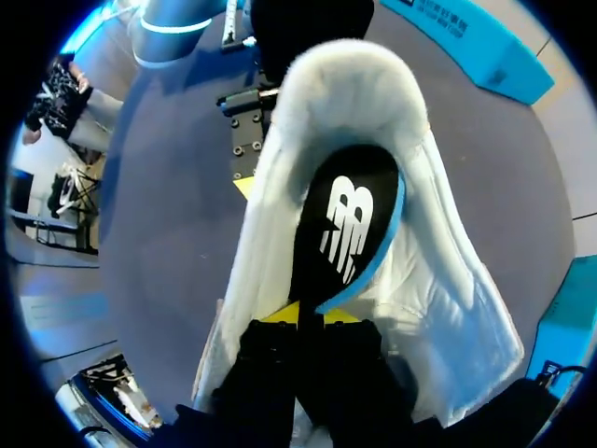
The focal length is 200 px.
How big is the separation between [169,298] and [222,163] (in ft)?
0.463

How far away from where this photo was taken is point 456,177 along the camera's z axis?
0.151m

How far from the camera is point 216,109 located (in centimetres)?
17.0

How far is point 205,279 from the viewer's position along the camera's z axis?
14.9cm

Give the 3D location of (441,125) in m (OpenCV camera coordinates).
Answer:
(0.142, -0.114, 0.158)

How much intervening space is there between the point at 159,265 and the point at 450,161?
31.1 centimetres

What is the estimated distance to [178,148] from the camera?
0.166m

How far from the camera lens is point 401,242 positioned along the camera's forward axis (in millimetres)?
140

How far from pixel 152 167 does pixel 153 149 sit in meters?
0.028

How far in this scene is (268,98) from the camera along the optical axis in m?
0.104

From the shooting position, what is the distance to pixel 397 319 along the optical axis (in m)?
0.135

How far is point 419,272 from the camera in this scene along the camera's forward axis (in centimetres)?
13.4

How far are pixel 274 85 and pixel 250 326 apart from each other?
141 millimetres

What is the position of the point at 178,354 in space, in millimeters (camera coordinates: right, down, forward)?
(-140, 131, 140)

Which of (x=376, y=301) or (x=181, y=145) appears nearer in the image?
(x=376, y=301)

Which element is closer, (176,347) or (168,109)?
(176,347)

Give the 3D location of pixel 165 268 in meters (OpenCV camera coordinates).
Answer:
(-0.143, 0.038, 0.151)

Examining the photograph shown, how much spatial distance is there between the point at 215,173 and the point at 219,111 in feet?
0.258

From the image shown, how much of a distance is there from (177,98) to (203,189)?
6.74 inches

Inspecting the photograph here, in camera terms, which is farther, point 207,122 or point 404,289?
point 207,122

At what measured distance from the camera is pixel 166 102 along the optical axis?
0.591 feet
